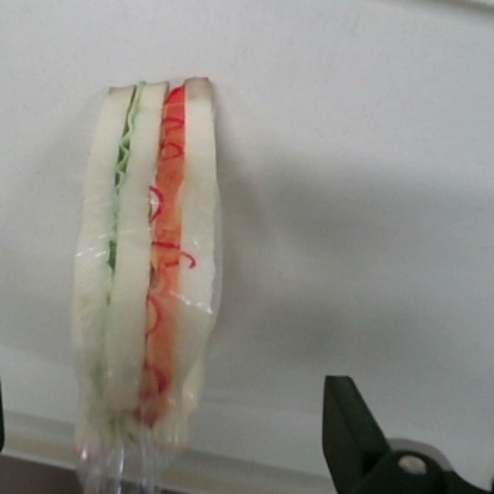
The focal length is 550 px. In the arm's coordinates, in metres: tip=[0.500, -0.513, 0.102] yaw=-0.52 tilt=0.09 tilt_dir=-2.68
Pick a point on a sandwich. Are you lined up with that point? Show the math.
Sandwich: at (147, 294)
Spot straight below the gripper: (171, 363)
Offset right in the picture ≈ -0.007 m
Offset up in the picture ≈ 0.022 m
Picture right, in the arm's axes = (cos(yaw), sin(yaw)) = (cos(-0.52), sin(-0.52)) = (0.868, -0.497)
Picture up, in the arm's axes = (-sin(yaw), cos(yaw)) = (0.497, 0.868)
Move = offset right · picture right + offset up · picture up = -0.007 · (0.868, -0.497) + 0.022 · (0.497, 0.868) = (0.005, 0.023) m
New position = tip + move = (0.500, -0.513) + (0.005, 0.023) = (0.505, -0.490) m
Distance to move = √(0.005² + 0.023²) = 0.024 m
Lined up (within 0.02 m)? 0.024 ≥ 0.02, so no
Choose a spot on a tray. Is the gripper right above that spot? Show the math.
Tray: at (431, 145)
Spot straight below the gripper: (171, 363)
Offset right in the picture ≈ 0.107 m
Offset up in the picture ≈ 0.059 m
Picture right, in the arm's axes = (cos(yaw), sin(yaw)) = (cos(-0.52), sin(-0.52)) = (0.868, -0.497)
Picture up, in the arm's axes = (-sin(yaw), cos(yaw)) = (0.497, 0.868)
Move = offset right · picture right + offset up · picture up = 0.107 · (0.868, -0.497) + 0.059 · (0.497, 0.868) = (0.122, -0.002) m
New position = tip + move = (0.500, -0.513) + (0.122, -0.002) = (0.622, -0.515) m
Distance to move = √(0.122² + (-0.002)²) = 0.122 m
Lined up (within 0.02 m)? 0.122 ≥ 0.02, so no
